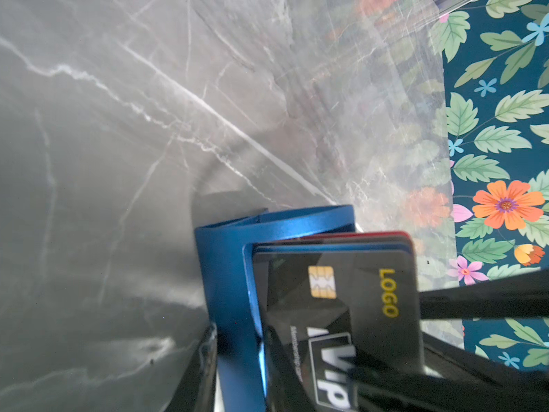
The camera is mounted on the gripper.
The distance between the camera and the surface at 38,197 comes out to 55 mm.
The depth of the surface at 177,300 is 83 mm.
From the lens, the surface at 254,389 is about 84 mm away.
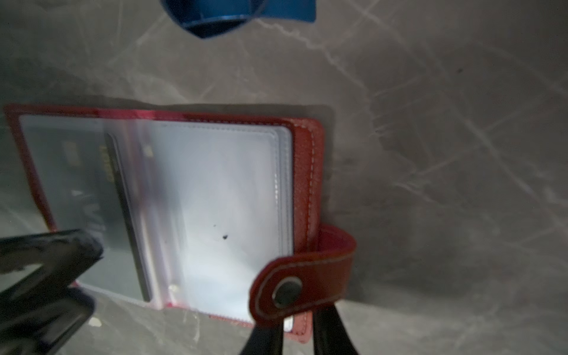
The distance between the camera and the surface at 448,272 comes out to 75 mm.
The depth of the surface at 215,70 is 71 mm.
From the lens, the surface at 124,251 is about 103 mm away.
